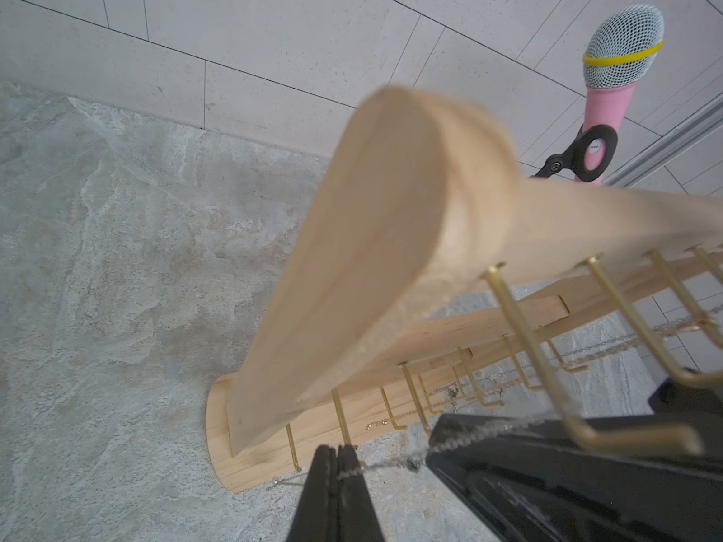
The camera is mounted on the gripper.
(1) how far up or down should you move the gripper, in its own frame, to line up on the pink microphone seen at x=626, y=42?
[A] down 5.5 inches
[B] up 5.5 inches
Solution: B
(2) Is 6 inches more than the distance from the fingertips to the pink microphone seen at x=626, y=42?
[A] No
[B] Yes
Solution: A
